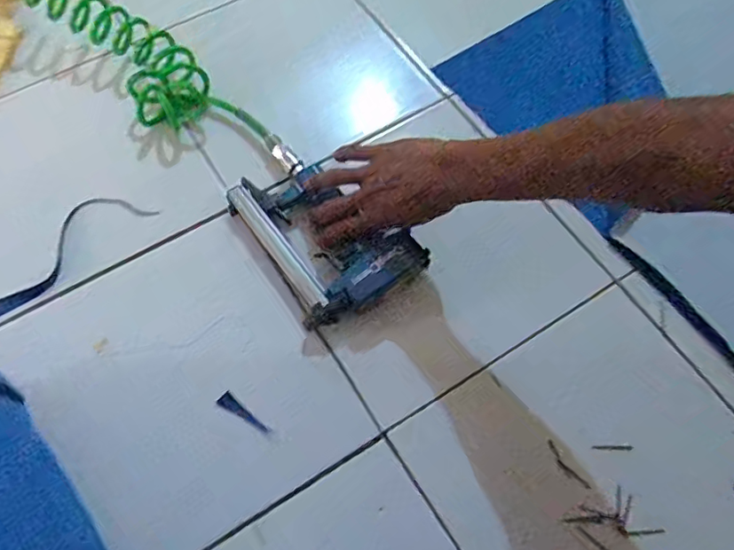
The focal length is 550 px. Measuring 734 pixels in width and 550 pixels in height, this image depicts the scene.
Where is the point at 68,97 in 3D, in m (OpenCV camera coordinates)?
(-0.379, -0.226, 0.676)

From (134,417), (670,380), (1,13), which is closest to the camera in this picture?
(134,417)

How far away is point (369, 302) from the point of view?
1.834ft

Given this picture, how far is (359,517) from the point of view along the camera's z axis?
0.501 metres

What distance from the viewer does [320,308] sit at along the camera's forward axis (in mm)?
554

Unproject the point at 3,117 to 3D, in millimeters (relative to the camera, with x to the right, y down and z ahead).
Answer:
(-451, -196, 655)

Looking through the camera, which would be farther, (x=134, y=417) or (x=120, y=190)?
(x=120, y=190)

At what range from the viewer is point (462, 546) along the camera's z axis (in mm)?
493

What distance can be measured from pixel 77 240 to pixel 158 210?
0.305 ft

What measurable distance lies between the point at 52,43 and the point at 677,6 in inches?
28.09

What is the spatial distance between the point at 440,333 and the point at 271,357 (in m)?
0.173

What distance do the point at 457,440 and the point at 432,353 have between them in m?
0.086

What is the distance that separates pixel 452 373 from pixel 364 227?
0.568 ft

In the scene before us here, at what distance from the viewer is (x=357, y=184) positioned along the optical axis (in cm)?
57.5

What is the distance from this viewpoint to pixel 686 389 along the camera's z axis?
1.853ft

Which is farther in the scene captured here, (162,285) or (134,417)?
(162,285)

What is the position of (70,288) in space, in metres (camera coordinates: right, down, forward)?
(-0.315, 0.015, 0.566)

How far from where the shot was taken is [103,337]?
0.535m

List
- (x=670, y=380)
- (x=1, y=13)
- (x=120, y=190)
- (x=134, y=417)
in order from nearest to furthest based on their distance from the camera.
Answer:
(x=134, y=417)
(x=670, y=380)
(x=120, y=190)
(x=1, y=13)

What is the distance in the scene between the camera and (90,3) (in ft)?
2.210

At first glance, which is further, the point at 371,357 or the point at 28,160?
the point at 28,160

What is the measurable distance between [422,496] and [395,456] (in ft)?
0.136

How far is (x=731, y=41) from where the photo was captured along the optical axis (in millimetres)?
446
